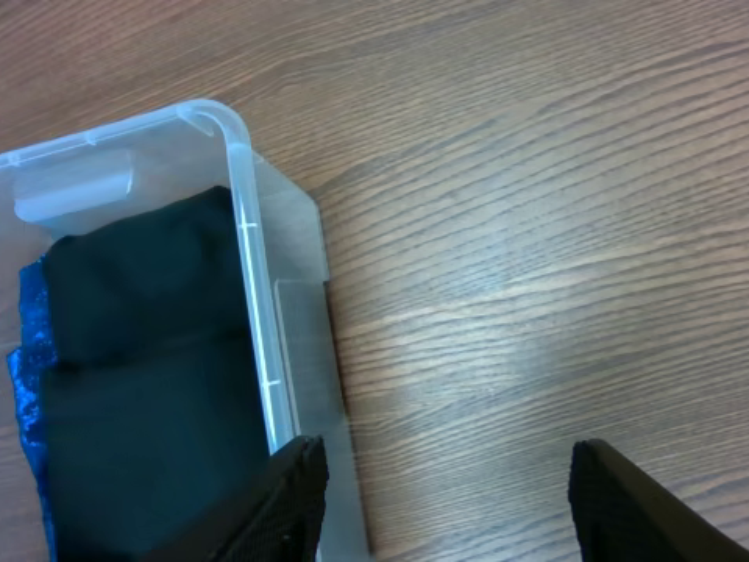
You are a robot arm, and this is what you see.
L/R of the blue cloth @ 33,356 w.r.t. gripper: Left.
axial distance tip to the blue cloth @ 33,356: 23.1 centimeters.
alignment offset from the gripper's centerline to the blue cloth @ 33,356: Left: 29.9 centimeters, down: 13.0 centimeters.
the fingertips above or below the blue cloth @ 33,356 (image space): Below.
